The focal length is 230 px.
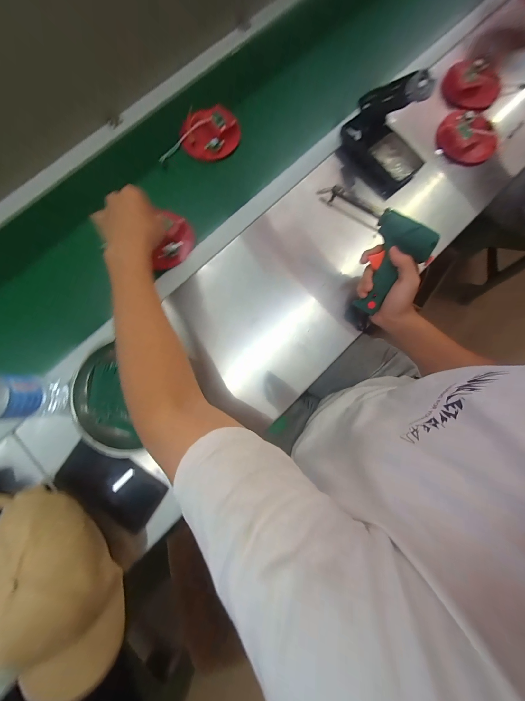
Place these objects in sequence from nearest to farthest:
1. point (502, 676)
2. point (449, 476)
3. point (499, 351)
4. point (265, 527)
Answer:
point (502, 676)
point (265, 527)
point (449, 476)
point (499, 351)

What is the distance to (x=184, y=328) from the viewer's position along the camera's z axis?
1.757ft

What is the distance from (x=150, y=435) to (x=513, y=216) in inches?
43.76

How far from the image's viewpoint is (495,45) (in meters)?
0.569

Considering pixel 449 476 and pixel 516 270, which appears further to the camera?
pixel 516 270

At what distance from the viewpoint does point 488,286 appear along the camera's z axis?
1.012 meters

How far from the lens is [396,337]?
1.432 feet

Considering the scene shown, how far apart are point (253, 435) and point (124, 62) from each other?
0.724 metres

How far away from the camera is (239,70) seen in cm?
53.8

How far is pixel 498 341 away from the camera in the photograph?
4.173ft

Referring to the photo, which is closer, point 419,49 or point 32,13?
point 32,13

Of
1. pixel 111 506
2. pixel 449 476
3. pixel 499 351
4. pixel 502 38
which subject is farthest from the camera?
pixel 499 351

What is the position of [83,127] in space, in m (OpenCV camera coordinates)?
(-0.419, -0.521, 0.548)

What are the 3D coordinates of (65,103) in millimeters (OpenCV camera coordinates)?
(-423, -531, 505)

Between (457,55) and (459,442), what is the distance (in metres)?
0.862

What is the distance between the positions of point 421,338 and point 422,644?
39.6 centimetres

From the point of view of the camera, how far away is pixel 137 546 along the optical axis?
0.383 metres

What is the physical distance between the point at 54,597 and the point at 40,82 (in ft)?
2.872

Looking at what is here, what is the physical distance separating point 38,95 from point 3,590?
0.849m

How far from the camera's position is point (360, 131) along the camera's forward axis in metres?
0.464

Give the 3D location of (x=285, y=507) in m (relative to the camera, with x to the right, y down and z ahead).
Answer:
(0.014, 0.097, 0.146)

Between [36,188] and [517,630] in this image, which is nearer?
[517,630]

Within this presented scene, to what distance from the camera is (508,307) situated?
117.6cm
